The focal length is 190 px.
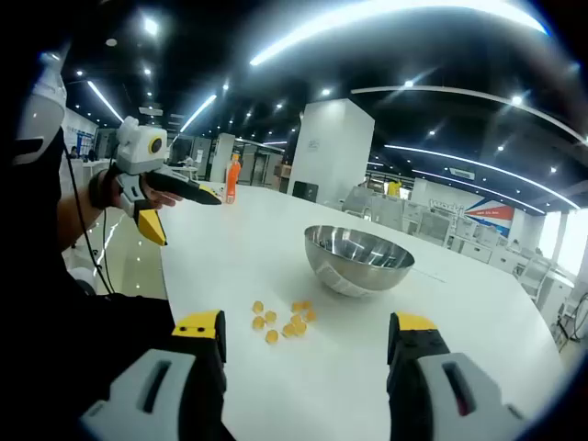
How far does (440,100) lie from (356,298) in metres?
3.586

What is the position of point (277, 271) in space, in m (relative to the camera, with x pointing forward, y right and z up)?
(0.380, -0.051, -0.099)

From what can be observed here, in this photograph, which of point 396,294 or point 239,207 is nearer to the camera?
point 396,294

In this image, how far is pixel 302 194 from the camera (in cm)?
315.6

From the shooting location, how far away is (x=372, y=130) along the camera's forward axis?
3.540 metres

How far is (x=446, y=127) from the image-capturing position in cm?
277.9

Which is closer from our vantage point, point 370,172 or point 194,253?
point 194,253

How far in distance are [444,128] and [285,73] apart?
3318 mm

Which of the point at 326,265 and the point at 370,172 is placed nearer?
the point at 326,265

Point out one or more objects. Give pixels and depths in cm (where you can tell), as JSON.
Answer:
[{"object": "bowl", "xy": [358, 259]}, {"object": "orange bottle", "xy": [234, 177], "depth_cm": 85.1}, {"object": "counter", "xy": [514, 322]}]

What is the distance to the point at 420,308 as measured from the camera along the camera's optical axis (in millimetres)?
313

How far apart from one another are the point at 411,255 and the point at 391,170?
656.0cm

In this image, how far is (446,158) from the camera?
4.204m

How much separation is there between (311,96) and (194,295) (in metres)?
4.117

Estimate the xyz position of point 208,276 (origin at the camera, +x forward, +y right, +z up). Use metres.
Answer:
(0.297, -0.162, -0.092)

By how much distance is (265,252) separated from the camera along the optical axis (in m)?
0.457

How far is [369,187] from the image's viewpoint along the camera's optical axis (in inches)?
102.28

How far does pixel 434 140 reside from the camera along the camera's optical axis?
3.527m
